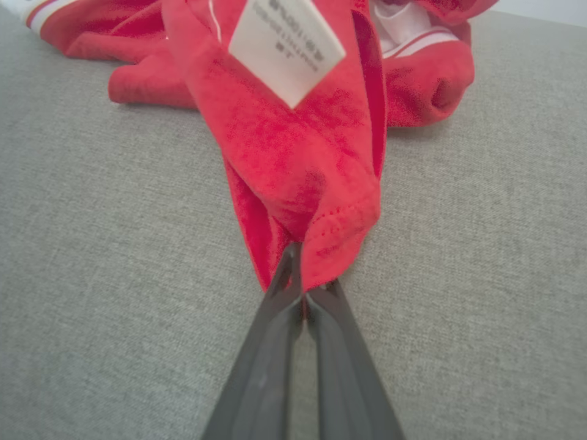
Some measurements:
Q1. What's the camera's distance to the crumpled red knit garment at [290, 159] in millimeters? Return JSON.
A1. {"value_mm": 96}

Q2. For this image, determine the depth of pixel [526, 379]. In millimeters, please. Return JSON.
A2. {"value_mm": 88}

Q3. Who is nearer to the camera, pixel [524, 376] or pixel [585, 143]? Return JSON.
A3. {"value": "pixel [524, 376]"}

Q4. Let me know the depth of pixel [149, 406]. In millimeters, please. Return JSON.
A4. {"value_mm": 96}

